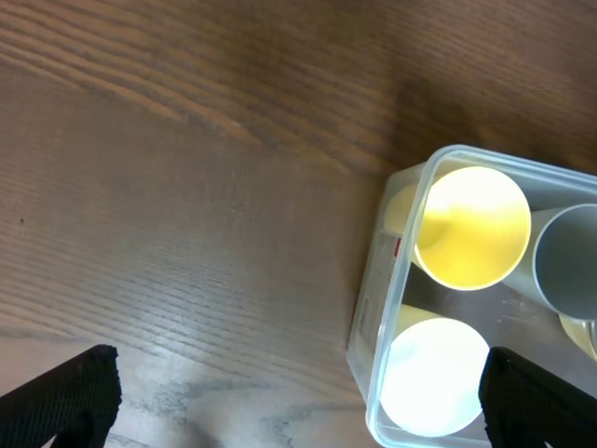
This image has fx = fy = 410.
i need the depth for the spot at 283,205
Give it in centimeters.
32.1
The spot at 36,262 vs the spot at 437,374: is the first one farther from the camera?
Yes
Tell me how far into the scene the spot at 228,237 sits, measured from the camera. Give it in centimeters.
31.7
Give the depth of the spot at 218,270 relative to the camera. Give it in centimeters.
31.8
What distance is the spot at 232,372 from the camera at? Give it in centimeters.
32.5
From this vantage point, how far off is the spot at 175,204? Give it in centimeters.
31.0
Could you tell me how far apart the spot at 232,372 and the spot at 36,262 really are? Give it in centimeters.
17.0
